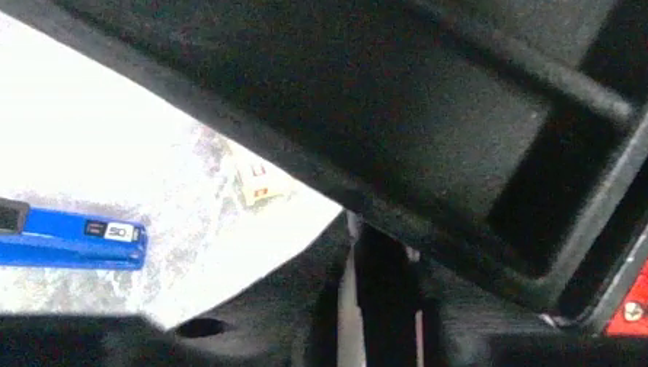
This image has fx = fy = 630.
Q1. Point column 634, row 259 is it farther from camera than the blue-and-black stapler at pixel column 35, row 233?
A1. Nope

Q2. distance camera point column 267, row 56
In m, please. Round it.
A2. Around 0.07m.

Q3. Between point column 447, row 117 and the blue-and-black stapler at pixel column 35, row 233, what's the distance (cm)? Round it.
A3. It's about 48cm.

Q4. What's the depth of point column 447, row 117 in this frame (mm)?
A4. About 70mm.

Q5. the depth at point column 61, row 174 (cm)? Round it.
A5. Roughly 57cm from the viewpoint.

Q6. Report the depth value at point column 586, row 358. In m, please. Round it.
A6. About 0.04m.

